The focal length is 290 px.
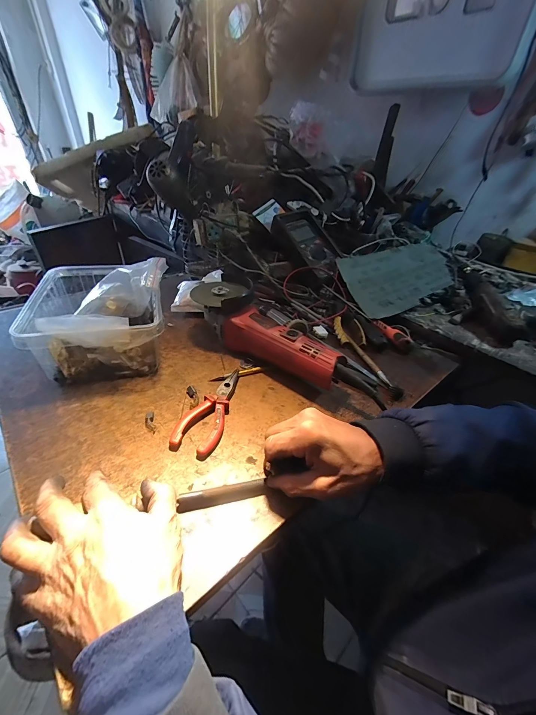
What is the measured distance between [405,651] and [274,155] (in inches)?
44.22

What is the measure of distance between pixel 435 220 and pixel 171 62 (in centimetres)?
150.0

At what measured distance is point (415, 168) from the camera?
0.93 m

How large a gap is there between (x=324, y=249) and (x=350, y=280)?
0.11 meters

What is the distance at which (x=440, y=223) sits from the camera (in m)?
0.89

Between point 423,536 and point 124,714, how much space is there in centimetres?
46.7

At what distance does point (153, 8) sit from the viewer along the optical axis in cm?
163.8

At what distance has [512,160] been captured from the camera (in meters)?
0.76

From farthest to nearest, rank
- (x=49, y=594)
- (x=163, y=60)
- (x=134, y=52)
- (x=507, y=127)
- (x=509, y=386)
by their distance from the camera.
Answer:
(x=134, y=52)
(x=163, y=60)
(x=507, y=127)
(x=509, y=386)
(x=49, y=594)

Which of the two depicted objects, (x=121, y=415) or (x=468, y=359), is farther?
(x=468, y=359)

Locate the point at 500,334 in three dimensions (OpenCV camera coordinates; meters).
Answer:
(0.450, -0.045, 0.566)

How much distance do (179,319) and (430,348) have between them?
48.7 cm

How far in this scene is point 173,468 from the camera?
1.063 ft

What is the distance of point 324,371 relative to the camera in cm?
39.7

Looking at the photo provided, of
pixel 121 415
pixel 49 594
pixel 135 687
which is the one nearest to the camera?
pixel 135 687

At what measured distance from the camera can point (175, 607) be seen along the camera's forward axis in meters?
0.20

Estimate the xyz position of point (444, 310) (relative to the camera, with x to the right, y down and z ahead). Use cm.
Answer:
(37.8, -10.0, 62.6)

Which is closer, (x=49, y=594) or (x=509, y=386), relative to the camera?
(x=49, y=594)

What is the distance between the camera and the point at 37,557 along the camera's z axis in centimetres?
21.8

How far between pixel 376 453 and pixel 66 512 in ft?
0.90

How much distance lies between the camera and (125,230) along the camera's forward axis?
134.3cm

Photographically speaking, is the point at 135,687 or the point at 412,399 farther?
the point at 412,399

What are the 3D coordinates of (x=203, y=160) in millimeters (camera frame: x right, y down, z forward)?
(-133, -408, 605)
